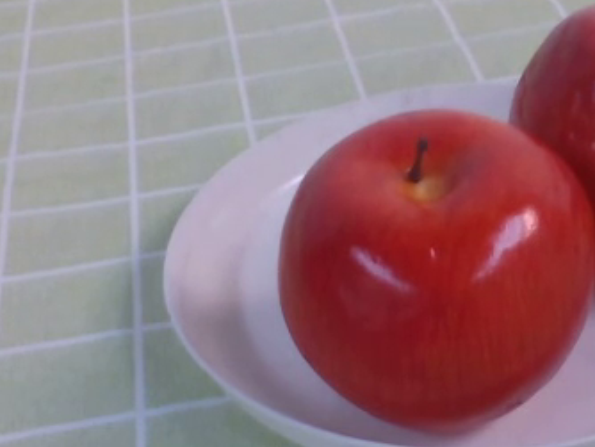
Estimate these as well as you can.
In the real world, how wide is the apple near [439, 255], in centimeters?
Just about 7.7 cm.
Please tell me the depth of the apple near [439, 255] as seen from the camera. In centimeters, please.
Around 24.4 cm.
